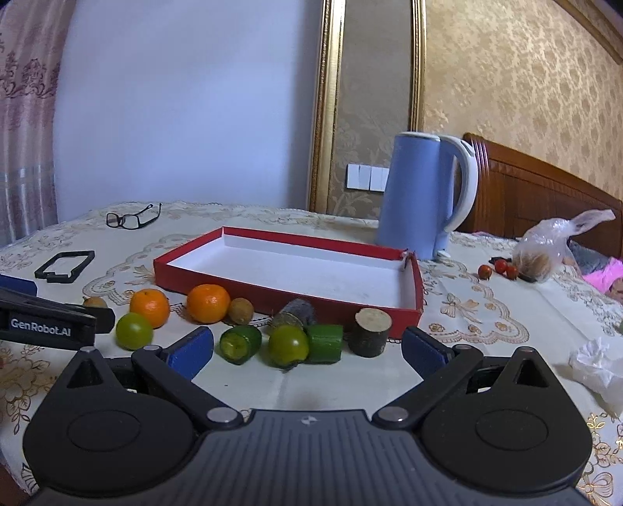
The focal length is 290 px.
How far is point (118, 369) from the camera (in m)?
0.076
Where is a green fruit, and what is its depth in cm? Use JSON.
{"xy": [288, 343], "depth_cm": 22.1}
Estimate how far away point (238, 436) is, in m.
0.049
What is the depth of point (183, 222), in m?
0.625
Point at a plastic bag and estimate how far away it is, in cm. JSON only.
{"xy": [539, 252], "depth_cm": 40.0}
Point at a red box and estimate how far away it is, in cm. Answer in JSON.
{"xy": [271, 269], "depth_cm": 41.1}
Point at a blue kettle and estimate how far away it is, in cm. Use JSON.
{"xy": [418, 218], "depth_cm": 48.8}
